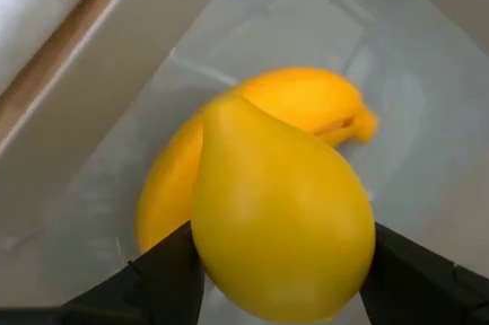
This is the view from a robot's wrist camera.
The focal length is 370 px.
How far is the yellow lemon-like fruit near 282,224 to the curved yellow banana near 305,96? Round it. 0.05 m
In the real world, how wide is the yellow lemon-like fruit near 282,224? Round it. 0.04 m
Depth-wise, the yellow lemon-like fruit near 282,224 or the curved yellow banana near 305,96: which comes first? the yellow lemon-like fruit
